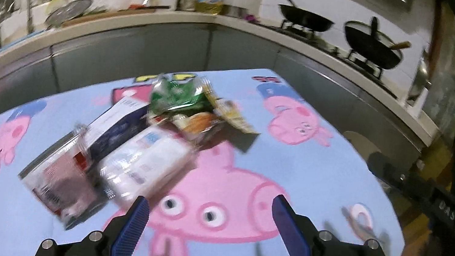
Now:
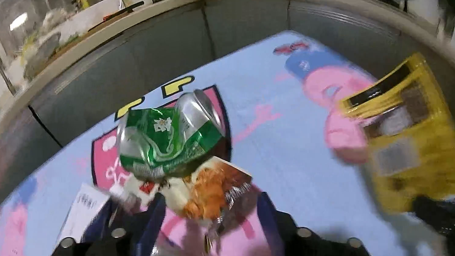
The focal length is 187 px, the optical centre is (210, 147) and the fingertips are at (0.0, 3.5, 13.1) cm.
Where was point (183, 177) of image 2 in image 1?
[185, 114]
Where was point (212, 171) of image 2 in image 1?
[202, 115]
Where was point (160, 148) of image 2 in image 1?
[174, 99]
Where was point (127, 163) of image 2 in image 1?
[155, 98]
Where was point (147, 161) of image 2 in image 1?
[168, 100]
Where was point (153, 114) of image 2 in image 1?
[172, 83]
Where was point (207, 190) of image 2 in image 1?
[198, 122]
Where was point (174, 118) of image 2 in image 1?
[185, 88]
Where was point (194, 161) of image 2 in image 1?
[192, 110]
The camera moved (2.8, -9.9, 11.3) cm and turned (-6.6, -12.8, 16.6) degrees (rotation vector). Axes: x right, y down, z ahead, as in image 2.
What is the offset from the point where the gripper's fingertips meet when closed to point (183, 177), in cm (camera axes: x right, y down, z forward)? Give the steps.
Match in image 1: (185, 114)
Lens distortion: small
Corrected for the turn = (185, 114) rotated by (6.6, 12.8, -16.6) degrees = (215, 95)
Shift in y = 95 − 177 = -82 px
Pixels from centre = 95 − 147 = -52 px
Depth = (focal length × move down − pixels from centre × move ahead) / shift = (187 × (-9.9) − (-52) × 11.3) / (-82) = (-1851.3 − (-587.6)) / (-82) = -1263.7 / (-82) = 15.4 cm
Right of the camera = (x − centre x) × depth / focal length = (183 − 210) × 15.4 / 187 = -2.2 cm
Down from the camera = (y − centre y) × depth / focal length = (177 − 147) × 15.4 / 187 = 2.5 cm
From the fingertips = (right, down, depth) − fingertips = (-2.2, 2.5, 15.4) − (0.0, 3.5, 13.1) = (-2.2, -1.0, 2.3) cm
Would the fingertips close on that exact spot? no
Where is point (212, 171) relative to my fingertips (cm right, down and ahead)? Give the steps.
Match in image 1: (202, 115)
Lens distortion: small
Corrected for the turn = (202, 115) rotated by (6.6, 12.8, -16.6) degrees = (232, 90)
Shift in y = 90 − 171 = -81 px
Pixels from centre = 90 − 147 = -57 px
Depth = (focal length × move down − pixels from centre × move ahead) / shift = (187 × (-9.9) − (-57) × 11.3) / (-81) = (-1851.3 − (-644.1)) / (-81) = -1207.2 / (-81) = 14.9 cm
Right of the camera = (x − centre x) × depth / focal length = (212 − 210) × 14.9 / 187 = 0.2 cm
Down from the camera = (y − centre y) × depth / focal length = (171 − 147) × 14.9 / 187 = 1.9 cm
From the fingertips = (right, down, depth) − fingertips = (0.2, 1.9, 14.9) − (0.0, 3.5, 13.1) = (0.2, -1.6, 1.8) cm
Would the fingertips close on that exact spot? no
